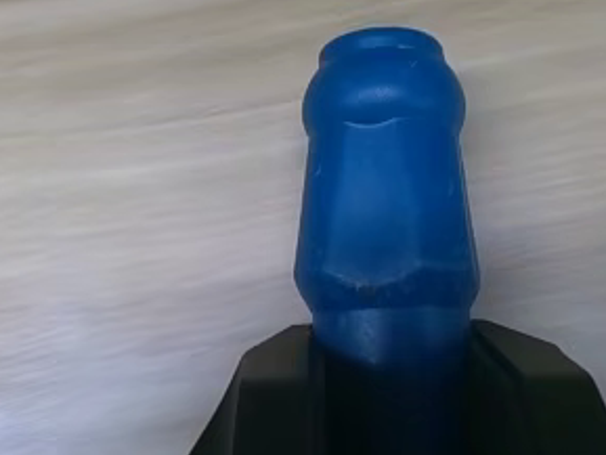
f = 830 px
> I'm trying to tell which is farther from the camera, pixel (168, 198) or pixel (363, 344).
Pixel (168, 198).
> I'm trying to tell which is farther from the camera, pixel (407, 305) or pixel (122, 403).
Pixel (122, 403).
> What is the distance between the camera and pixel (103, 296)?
Roughly 11.1 centimeters.
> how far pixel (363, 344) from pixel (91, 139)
Roughly 5.3 centimeters.
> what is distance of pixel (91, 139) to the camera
Roughly 11.7 centimeters.
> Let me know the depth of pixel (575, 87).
Roughly 10.9 centimeters.
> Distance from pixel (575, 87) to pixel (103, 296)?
Roughly 6.8 centimeters.
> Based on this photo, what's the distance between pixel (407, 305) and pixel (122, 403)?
Roughly 4.3 centimeters.
